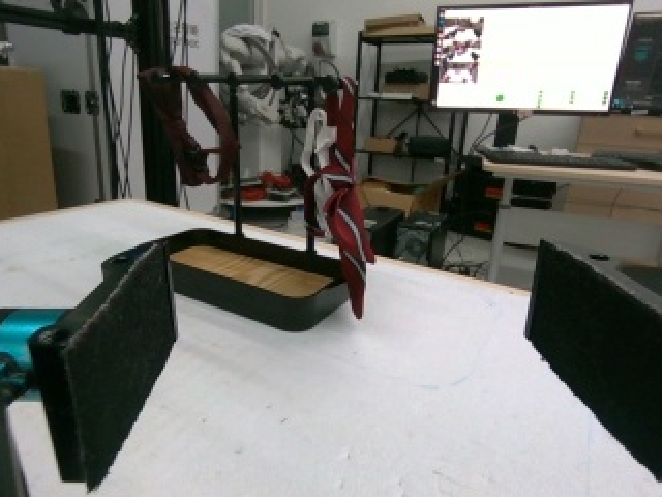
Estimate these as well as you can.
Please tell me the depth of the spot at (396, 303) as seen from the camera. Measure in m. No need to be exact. 0.41
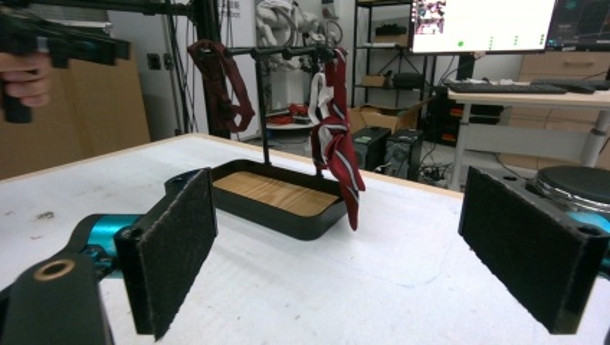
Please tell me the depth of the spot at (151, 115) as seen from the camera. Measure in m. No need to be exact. 2.35
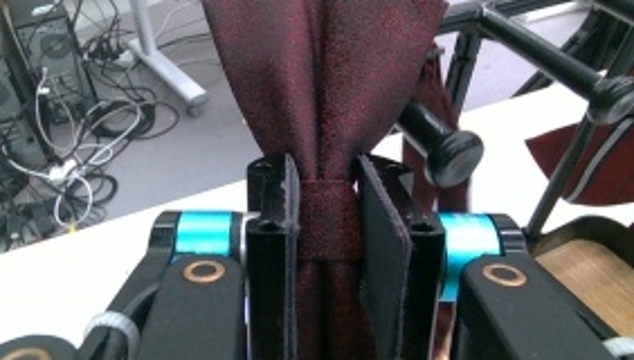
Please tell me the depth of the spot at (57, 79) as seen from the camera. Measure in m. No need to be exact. 1.40
